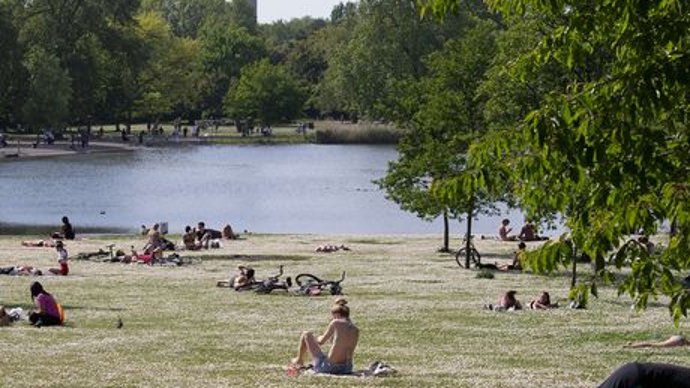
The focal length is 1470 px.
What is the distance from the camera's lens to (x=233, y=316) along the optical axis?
3440 centimetres

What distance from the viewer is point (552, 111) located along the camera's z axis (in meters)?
12.4

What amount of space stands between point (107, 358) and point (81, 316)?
8.13 m

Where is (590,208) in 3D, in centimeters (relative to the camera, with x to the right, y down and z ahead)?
(214, 13, 1277)

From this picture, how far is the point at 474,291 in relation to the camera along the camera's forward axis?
4148 centimetres

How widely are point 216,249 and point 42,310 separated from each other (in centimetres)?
2768

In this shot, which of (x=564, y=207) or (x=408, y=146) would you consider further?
(x=408, y=146)

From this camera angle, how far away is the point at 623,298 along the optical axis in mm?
39004

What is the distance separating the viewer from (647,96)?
1195 cm

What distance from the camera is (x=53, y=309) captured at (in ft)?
102

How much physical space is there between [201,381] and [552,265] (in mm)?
11107

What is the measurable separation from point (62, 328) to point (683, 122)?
19.6m

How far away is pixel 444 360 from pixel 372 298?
43.4ft

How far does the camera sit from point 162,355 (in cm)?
2633

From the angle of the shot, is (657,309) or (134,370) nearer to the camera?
(134,370)

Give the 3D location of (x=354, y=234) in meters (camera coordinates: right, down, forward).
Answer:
(0.51, 2.11, 76.41)

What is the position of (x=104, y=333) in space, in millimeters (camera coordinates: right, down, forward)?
(-4957, 2872, 30167)

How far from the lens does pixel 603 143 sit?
12154 millimetres

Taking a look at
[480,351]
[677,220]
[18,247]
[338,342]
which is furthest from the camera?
[18,247]

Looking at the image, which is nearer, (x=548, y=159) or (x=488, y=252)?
(x=548, y=159)

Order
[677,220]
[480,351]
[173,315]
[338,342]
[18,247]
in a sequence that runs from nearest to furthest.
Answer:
[677,220], [338,342], [480,351], [173,315], [18,247]

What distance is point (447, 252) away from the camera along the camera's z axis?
58772 mm

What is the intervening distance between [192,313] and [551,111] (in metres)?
23.6
